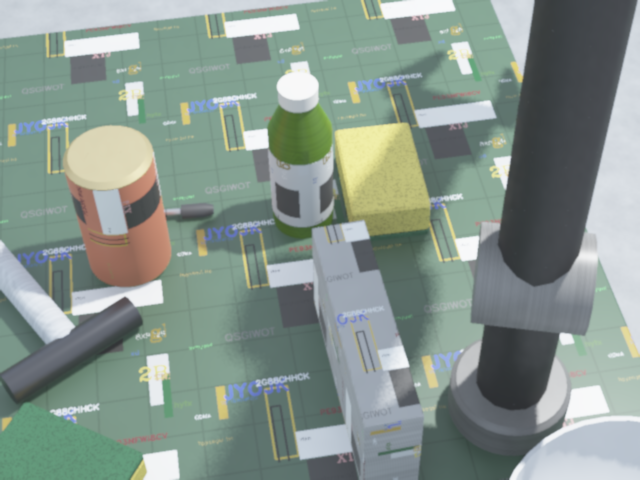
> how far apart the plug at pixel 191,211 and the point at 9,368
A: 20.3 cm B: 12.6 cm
A
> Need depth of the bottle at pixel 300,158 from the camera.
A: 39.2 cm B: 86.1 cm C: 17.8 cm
B
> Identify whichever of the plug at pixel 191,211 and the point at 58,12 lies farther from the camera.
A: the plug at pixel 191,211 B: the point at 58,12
B
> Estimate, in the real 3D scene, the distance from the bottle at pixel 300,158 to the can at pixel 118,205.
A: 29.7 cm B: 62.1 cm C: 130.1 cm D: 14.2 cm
D
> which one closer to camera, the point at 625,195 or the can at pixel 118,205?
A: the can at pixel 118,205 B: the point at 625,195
A
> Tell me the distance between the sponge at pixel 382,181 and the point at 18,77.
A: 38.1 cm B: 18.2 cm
A
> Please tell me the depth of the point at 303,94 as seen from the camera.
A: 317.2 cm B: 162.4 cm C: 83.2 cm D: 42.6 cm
C
